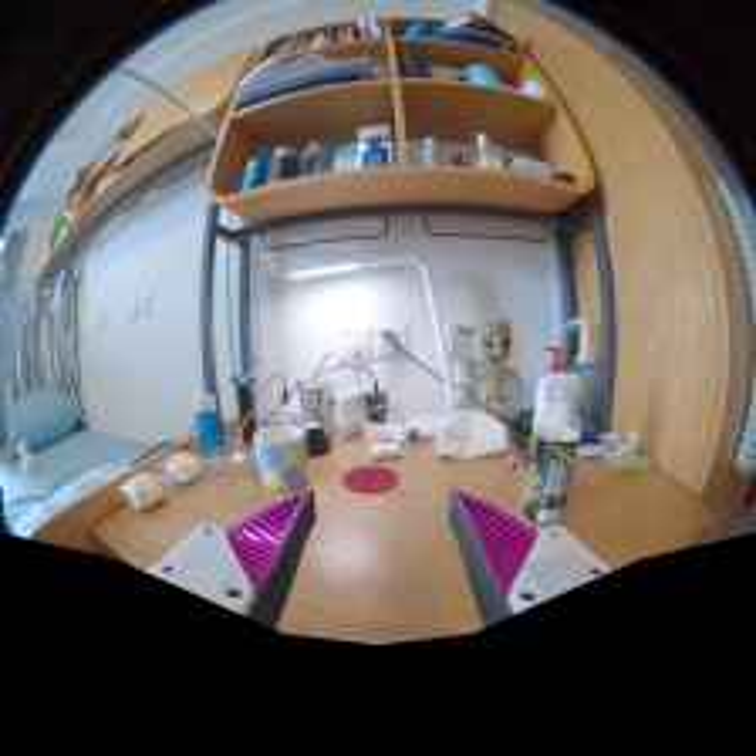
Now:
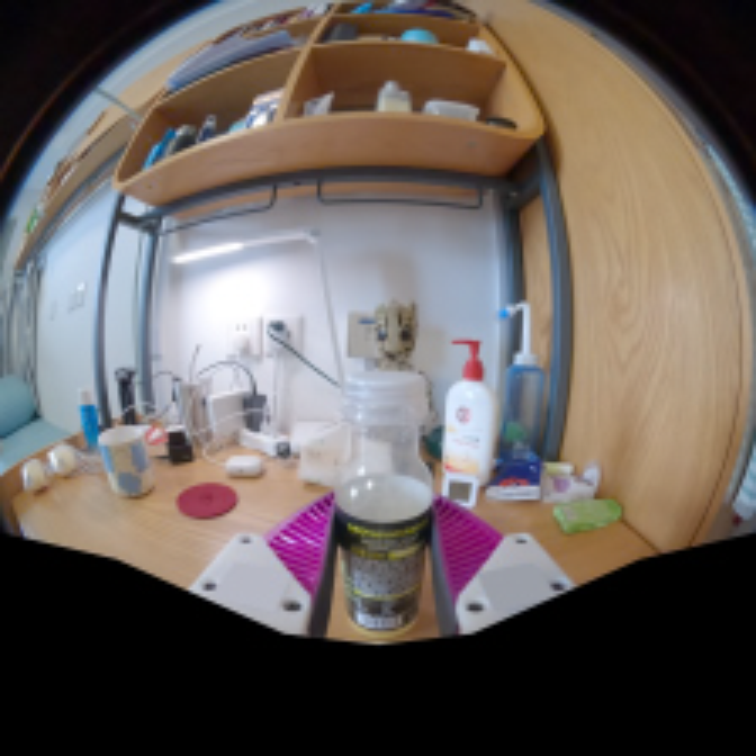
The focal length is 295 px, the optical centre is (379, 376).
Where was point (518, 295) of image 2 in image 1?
[571, 307]
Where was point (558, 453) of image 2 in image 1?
[608, 426]
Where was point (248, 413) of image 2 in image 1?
[373, 409]
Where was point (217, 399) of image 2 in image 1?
[345, 399]
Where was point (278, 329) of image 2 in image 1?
[389, 337]
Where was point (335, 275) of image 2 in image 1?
[433, 292]
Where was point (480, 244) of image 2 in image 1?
[542, 266]
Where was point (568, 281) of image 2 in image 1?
[612, 302]
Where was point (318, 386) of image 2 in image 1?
[422, 384]
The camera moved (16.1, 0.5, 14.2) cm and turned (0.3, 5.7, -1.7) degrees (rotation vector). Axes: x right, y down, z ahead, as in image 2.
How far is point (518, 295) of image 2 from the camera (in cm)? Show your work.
Same point in image 1: (571, 307)
Lens distortion: too large to triangulate
Depth ≈ 53.4 cm
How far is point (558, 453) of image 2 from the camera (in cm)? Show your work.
Same point in image 1: (608, 426)
Lens distortion: too large to triangulate
Depth ≈ 40.6 cm
